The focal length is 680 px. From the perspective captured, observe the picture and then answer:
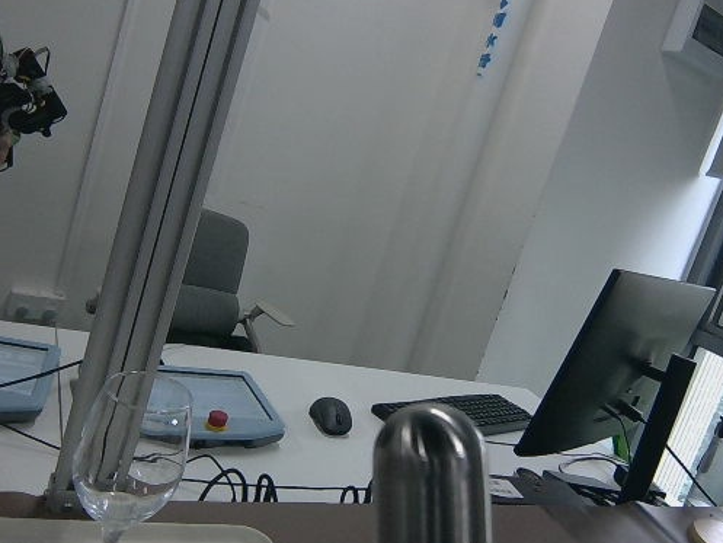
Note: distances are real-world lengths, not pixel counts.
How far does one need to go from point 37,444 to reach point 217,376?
1.205 feet

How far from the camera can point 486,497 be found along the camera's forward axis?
0.125 meters

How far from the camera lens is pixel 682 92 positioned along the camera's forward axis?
2566 millimetres

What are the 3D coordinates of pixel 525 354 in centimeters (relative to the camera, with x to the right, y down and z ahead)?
(63.1, 31.8, 258.1)

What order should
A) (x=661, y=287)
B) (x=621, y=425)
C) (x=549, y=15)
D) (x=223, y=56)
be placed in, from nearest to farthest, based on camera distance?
(x=223, y=56), (x=661, y=287), (x=621, y=425), (x=549, y=15)

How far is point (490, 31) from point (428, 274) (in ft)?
3.286

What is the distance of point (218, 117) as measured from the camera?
58.7cm

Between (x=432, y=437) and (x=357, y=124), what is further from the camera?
(x=357, y=124)

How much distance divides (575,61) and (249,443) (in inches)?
73.90

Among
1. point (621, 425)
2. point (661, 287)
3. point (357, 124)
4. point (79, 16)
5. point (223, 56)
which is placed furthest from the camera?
point (357, 124)

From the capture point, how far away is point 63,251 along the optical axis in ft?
8.050

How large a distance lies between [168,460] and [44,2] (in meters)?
2.187

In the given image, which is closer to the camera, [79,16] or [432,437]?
[432,437]

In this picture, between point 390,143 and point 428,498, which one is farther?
point 390,143

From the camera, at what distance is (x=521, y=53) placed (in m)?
2.589

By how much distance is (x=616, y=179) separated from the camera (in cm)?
253.6

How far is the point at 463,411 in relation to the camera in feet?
4.855

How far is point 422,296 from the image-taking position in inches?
109.71

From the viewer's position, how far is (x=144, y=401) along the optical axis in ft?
1.682

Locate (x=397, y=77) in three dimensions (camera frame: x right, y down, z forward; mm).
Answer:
(150, -798, 2780)

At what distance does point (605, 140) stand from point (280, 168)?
1244mm

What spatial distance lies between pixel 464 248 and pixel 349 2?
3.451 ft

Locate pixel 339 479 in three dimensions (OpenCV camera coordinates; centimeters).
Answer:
(-3.4, 32.7, 106.8)
